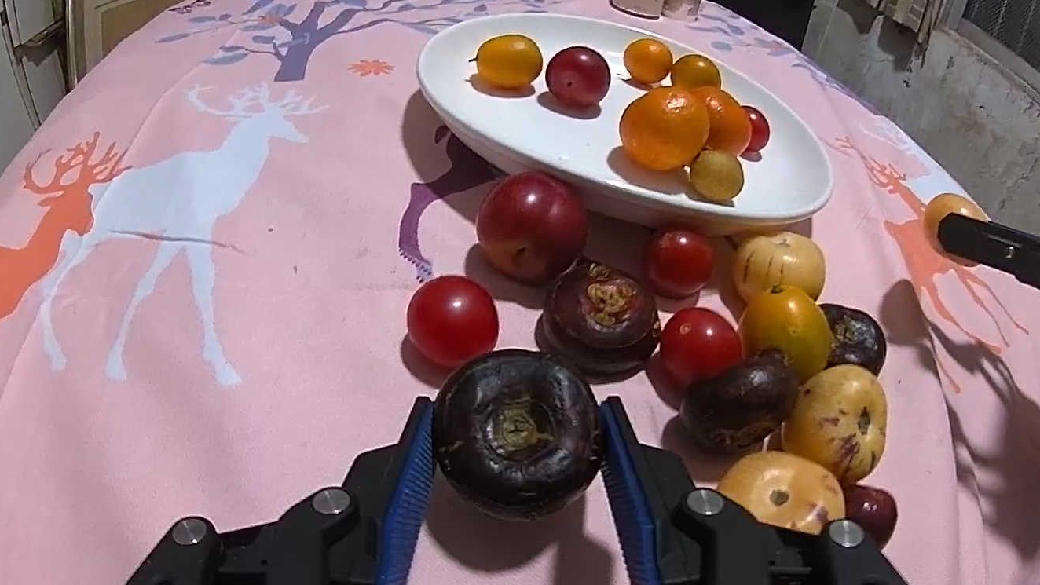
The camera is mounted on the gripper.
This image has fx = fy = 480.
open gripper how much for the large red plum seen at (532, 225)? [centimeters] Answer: 4.0
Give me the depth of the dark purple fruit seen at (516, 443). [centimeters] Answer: 10.3
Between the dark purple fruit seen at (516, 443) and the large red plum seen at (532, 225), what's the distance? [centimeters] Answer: 8.5
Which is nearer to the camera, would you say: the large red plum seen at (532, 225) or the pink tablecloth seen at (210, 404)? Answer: pink tablecloth
